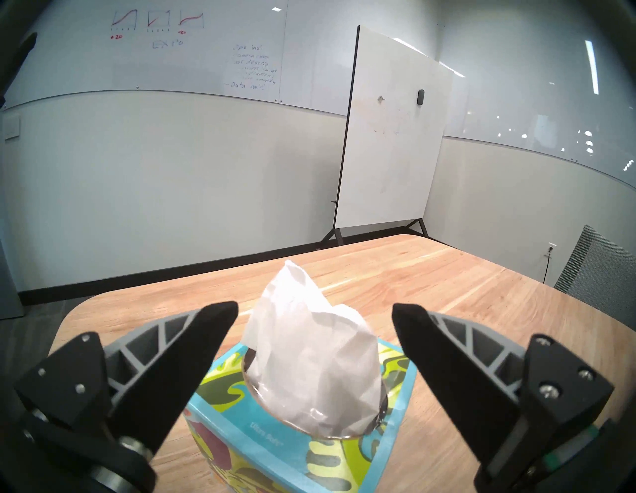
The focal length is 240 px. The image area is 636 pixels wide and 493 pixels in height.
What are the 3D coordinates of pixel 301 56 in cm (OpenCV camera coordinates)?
(-8.8, -128.1, 155.9)

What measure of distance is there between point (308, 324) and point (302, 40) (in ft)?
6.56

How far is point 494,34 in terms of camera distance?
1.73 meters

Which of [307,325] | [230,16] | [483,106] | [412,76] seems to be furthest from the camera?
[483,106]

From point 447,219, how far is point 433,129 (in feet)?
3.14

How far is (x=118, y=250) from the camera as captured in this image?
1.39 metres

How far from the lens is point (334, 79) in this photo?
1.76m

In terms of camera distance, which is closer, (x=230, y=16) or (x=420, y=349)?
(x=420, y=349)

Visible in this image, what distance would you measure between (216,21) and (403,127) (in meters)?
1.58

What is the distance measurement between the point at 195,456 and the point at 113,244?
5.461 feet

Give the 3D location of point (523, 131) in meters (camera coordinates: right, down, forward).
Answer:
(1.841, -0.949, 1.785)

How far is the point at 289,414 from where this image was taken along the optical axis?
109mm

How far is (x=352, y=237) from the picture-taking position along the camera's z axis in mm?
2538

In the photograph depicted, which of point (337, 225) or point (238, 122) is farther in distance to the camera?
point (337, 225)

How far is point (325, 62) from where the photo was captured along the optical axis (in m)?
1.66

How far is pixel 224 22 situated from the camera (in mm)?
1217

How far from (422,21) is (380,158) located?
1574mm

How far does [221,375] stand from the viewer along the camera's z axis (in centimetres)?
13.2

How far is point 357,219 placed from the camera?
2.10 metres

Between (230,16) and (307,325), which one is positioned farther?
(230,16)

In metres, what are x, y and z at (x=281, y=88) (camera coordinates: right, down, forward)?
(-0.227, -1.042, 1.584)

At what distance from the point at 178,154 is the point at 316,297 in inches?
63.96

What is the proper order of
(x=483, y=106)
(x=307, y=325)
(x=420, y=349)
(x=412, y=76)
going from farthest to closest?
(x=483, y=106), (x=412, y=76), (x=307, y=325), (x=420, y=349)
